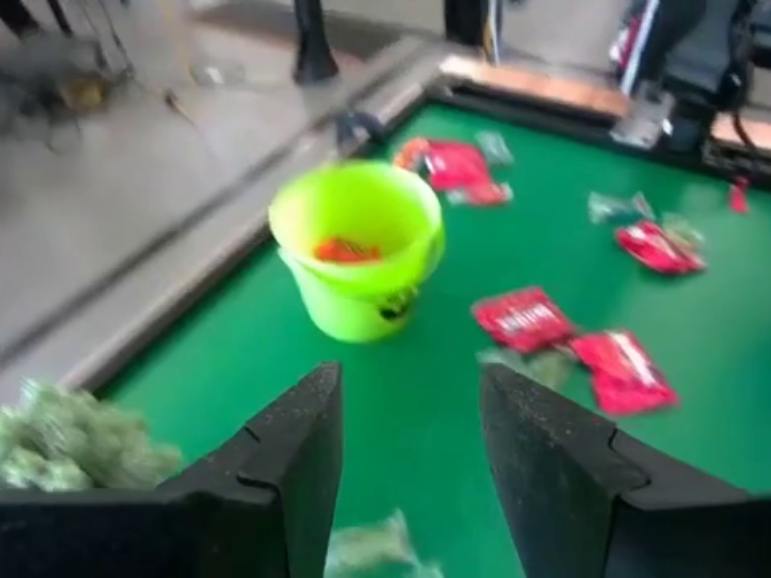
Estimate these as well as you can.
> Is the gripper to the left of the lime basket at x=354, y=248 in the image?
no
> How far must the end effector move forward until its tips are level with the lime basket at x=354, y=248? A rough figure will do. Spell it out.
forty-two centimetres
